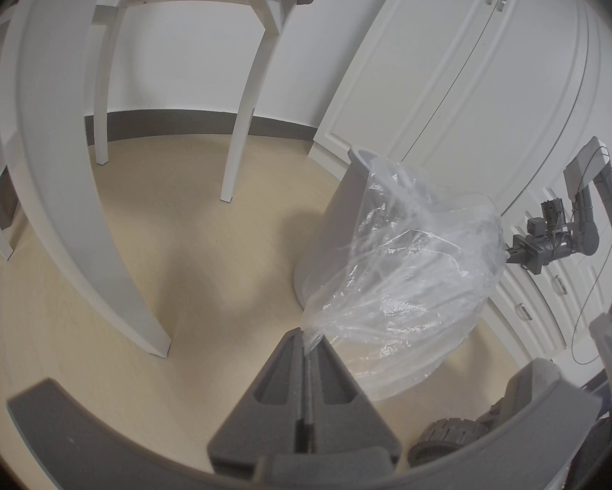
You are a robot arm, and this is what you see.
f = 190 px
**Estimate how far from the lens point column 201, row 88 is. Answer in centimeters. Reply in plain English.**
Depth: 45.8 cm.

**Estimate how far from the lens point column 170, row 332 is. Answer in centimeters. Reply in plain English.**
Depth: 19.7 cm.

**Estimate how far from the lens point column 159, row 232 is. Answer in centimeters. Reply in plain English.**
Depth: 27.8 cm.

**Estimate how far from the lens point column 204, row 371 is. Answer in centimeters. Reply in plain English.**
Depth: 18.8 cm.

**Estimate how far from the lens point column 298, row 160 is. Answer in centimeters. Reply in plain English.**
Depth: 77.6 cm.

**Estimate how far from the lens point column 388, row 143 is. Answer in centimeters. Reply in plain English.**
Depth: 61.5 cm.

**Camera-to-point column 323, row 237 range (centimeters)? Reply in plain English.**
About 23.1 cm.

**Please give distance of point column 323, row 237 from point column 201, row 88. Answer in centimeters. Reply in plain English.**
Around 69.0 cm, point to point.

